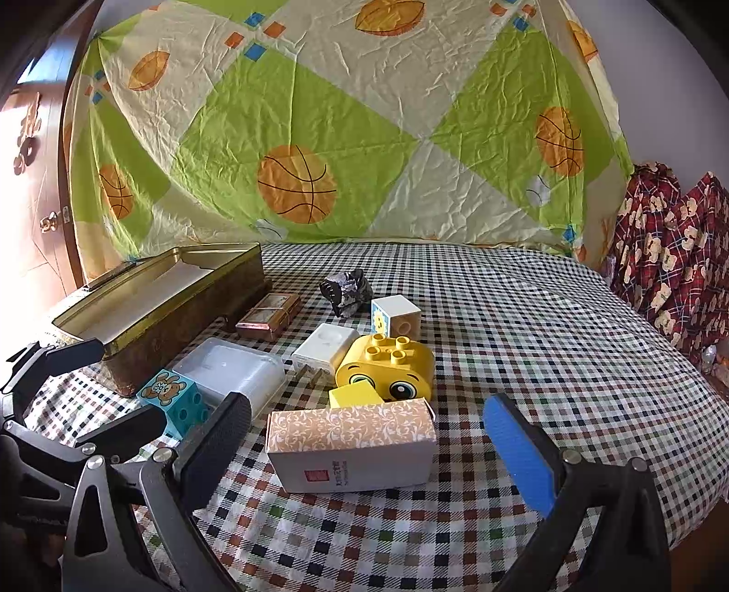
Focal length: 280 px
Operator: distance from camera to the patterned cardboard box at column 352, row 449? A rough figure will do.
Robot: Roughly 11 cm from the viewpoint.
Operator: How far is the checked table at column 523, row 328 from me, looking through this camera? A rough figure will do.
Robot: Close to 26 cm.
Operator: Estimate how far from the lens the surface at column 441, row 482 is. A rough figure will do.
Robot: That's 12 cm.
Operator: What distance is the surface at column 589, row 317 from the camera at? A rough figure will do.
Robot: The surface at column 589, row 317 sits about 28 cm away.
Operator: Is the surface at column 334, row 170 at a shallower depth than the surface at column 459, row 408?
Robot: No.
Operator: At what distance from the camera does the surface at column 406, row 286 appear? A rough figure will do.
Robot: I'd estimate 36 cm.
